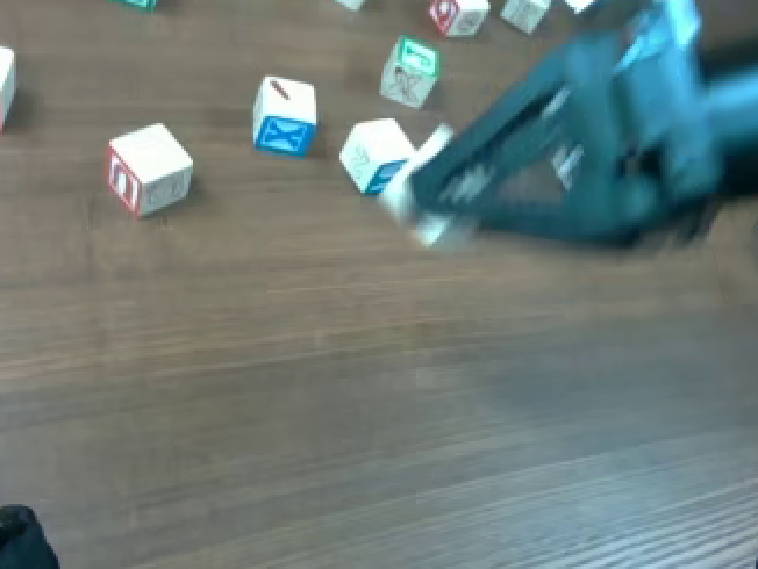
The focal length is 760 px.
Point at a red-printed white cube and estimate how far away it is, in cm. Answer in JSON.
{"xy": [459, 5], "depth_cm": 55.5}
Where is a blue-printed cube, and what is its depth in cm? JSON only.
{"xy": [284, 121], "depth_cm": 42.5}
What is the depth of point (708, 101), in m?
0.235
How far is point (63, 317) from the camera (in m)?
0.340
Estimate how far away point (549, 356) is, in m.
0.445
